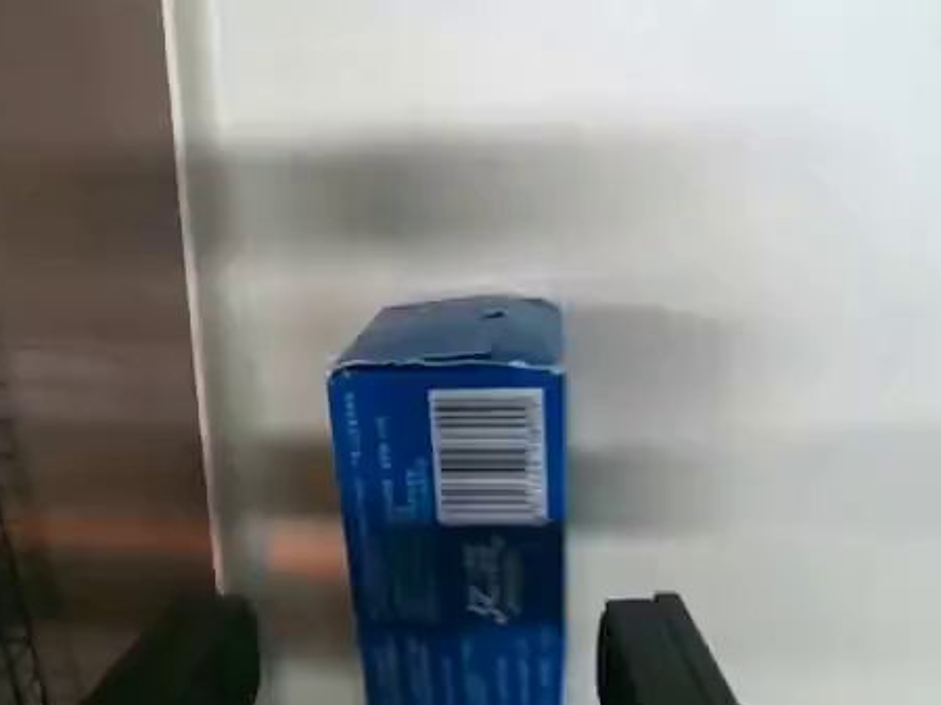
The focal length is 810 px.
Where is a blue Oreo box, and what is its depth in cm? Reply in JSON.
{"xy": [458, 582], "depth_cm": 19.5}
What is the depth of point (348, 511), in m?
0.193
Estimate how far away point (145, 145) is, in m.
0.237
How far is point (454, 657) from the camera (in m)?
0.202
